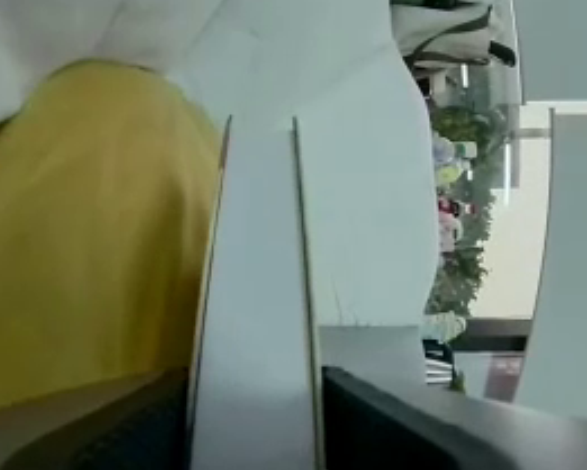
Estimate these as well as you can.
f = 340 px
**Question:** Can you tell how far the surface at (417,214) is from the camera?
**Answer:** 21.4 inches

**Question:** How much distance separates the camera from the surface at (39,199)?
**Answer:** 4.3 inches

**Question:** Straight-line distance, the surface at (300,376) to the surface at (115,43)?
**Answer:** 7.0 inches

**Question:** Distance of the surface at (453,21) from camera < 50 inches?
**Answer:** Yes

